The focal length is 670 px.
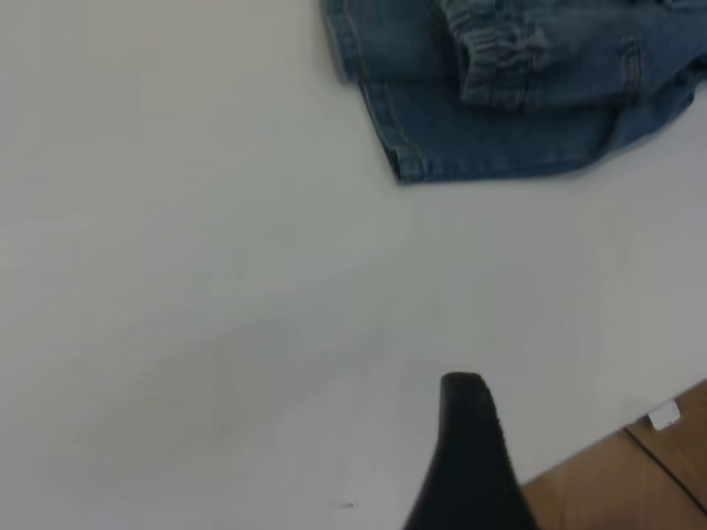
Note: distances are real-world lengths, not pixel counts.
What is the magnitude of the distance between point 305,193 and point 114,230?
0.427 feet

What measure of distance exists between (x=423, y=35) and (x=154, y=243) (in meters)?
0.253

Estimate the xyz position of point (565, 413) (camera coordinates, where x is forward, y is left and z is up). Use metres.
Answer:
(0.416, -0.125, -0.086)

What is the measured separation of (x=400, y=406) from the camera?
41.0cm

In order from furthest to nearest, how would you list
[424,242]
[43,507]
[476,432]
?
[424,242] → [43,507] → [476,432]

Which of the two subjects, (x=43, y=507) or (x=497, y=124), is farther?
(x=497, y=124)

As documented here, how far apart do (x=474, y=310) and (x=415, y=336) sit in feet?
0.143

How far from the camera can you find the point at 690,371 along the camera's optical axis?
43.7 centimetres

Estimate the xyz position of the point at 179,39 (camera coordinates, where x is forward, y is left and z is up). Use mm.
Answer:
(530, 140, 182)

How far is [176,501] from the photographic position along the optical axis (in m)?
0.379

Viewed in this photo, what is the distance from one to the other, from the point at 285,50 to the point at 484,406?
1.535 feet

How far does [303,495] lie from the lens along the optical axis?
0.384 m

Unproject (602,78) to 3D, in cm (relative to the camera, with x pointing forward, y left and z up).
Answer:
(47.8, -17.0, 13.7)

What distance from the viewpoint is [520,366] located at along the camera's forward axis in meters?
0.428

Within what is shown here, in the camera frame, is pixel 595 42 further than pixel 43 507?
Yes

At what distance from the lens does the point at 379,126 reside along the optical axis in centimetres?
49.5

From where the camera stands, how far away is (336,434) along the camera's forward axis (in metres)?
0.401

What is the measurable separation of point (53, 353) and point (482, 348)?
26.4 centimetres

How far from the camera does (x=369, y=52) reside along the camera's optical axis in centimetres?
50.6

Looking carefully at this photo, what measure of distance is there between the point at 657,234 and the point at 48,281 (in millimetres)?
412

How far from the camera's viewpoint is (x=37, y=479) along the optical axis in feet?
1.250

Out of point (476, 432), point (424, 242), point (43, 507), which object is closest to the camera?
point (476, 432)

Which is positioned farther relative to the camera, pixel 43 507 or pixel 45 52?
pixel 45 52
